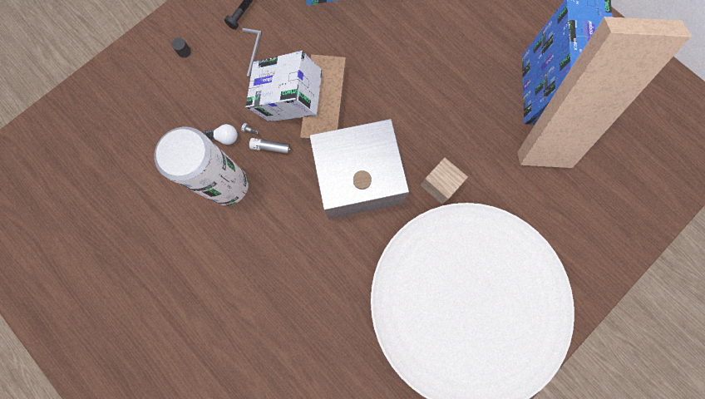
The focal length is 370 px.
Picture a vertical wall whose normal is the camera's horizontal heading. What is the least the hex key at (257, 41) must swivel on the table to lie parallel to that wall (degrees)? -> ~80°
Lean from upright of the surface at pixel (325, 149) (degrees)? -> ~90°
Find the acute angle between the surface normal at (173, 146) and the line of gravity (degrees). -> ~0°
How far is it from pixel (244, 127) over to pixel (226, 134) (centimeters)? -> ~3 centimetres
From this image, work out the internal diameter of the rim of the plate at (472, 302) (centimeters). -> ~23 centimetres
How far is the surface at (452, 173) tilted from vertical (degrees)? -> ~90°
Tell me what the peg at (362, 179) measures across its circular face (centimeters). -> ~2 centimetres
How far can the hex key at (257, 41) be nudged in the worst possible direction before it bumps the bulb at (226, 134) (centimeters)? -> ~8 centimetres
